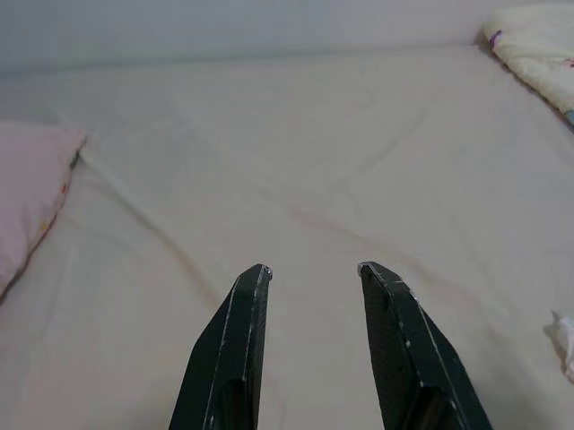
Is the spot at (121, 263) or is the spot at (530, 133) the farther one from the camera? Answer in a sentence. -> It's the spot at (530, 133).
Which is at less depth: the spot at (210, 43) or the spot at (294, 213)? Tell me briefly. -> Should be the spot at (294, 213).
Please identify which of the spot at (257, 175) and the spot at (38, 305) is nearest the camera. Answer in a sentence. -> The spot at (38, 305) is closer.
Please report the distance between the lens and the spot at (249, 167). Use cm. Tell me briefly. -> Roughly 59.3 centimeters.
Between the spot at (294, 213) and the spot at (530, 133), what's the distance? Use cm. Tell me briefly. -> Looks like 48.0 centimeters.
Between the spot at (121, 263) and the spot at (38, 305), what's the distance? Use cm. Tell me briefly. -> approx 10.2 centimeters
